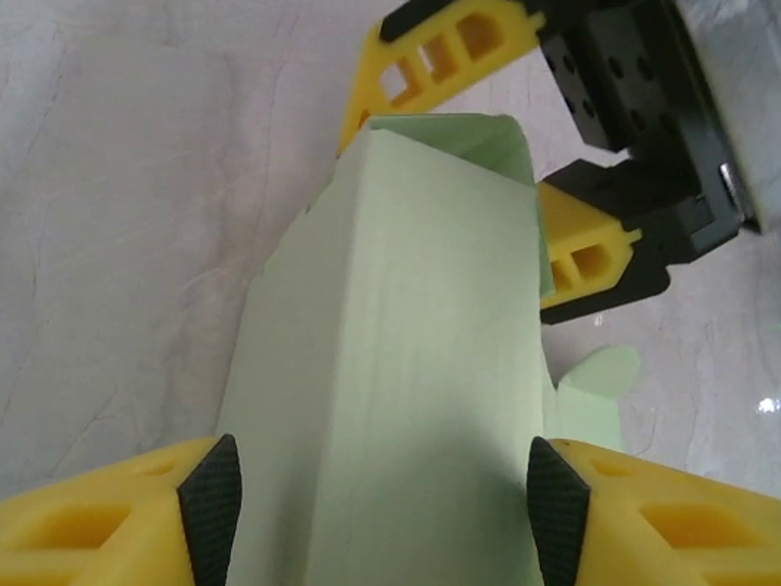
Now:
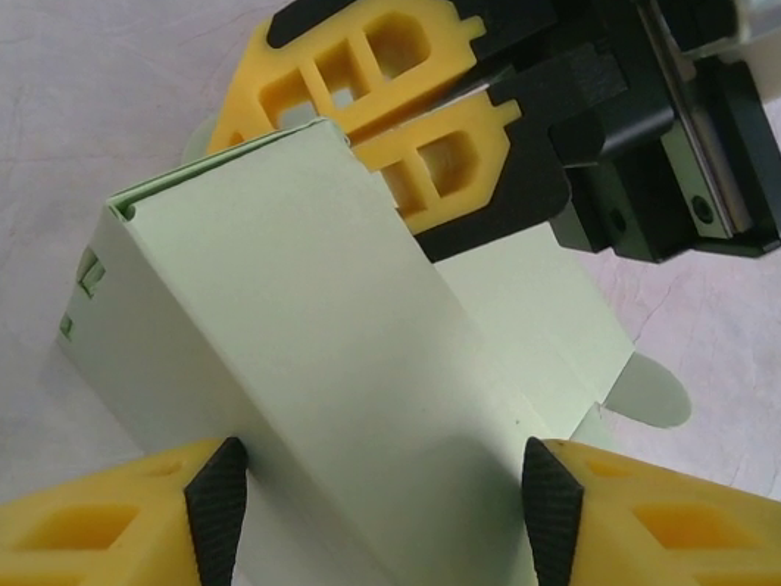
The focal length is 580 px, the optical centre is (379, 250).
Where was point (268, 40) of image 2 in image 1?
moved
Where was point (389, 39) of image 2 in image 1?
moved
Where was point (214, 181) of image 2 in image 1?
moved
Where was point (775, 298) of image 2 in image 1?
hidden
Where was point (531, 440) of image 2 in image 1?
on the gripper
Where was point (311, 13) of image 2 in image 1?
moved
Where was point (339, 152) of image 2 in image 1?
moved
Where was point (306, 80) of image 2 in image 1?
moved
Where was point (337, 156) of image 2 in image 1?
moved
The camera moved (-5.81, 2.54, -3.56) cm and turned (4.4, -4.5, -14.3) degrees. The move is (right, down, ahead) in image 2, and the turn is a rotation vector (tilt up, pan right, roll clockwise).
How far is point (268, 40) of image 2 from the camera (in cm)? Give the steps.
Same point in image 1: it moved, so can't triangulate
Depth ≈ 10.8 cm
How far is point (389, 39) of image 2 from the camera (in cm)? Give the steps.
Same point in image 1: it moved, so can't triangulate
Depth ≈ 10.9 cm
